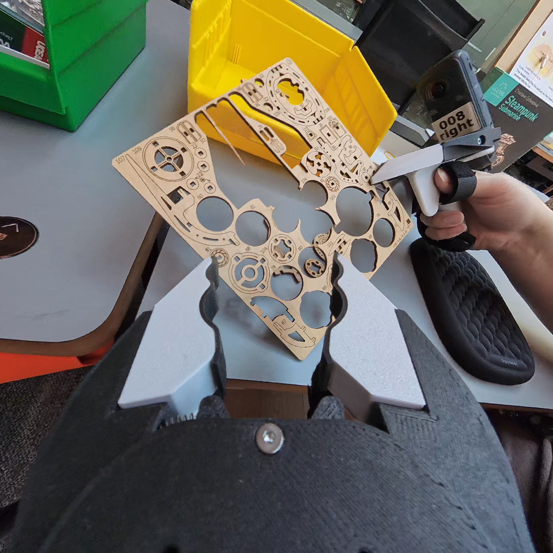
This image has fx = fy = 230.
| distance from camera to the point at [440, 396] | 2.4 inches |
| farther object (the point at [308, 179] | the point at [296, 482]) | the point at [308, 179] |
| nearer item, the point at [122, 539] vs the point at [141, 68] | the point at [122, 539] |
